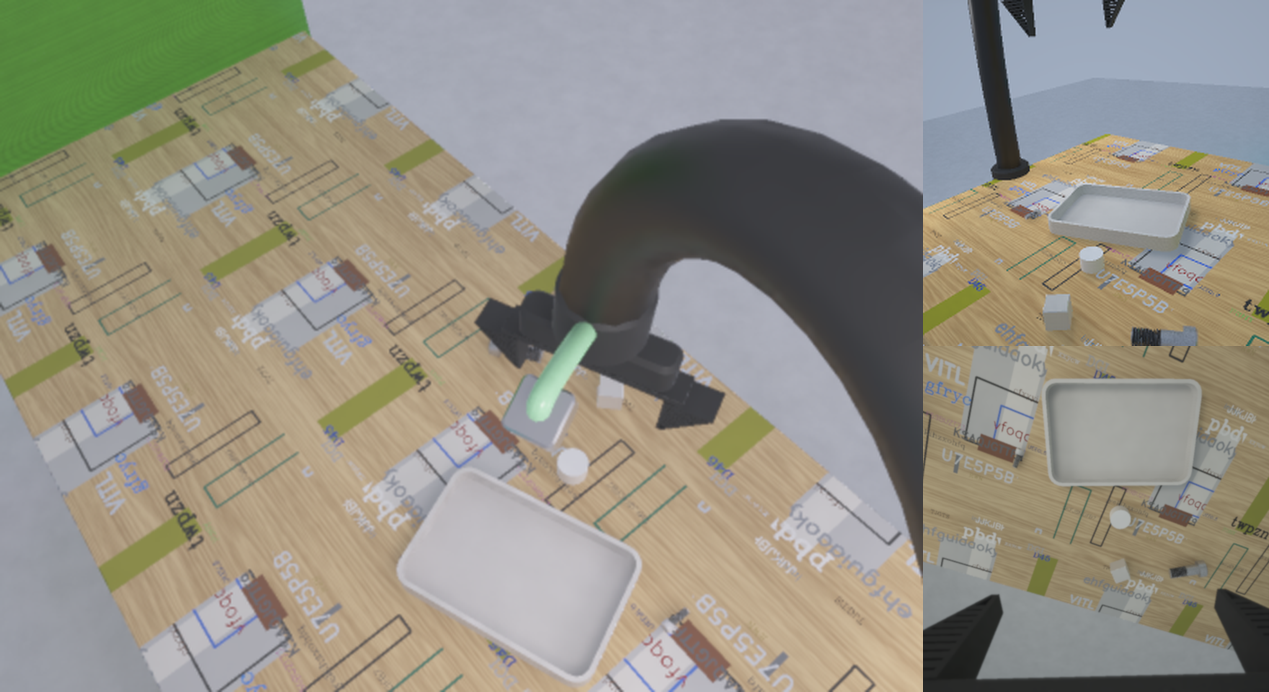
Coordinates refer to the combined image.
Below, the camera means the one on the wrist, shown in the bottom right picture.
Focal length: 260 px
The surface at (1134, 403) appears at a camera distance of 371 mm.
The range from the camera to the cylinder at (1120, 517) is 420 mm.
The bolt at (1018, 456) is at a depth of 395 mm.
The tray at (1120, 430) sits 386 mm from the camera.
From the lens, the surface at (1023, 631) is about 1481 mm away.
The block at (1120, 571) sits 453 mm from the camera.
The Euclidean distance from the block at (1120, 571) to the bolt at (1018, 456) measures 255 mm.
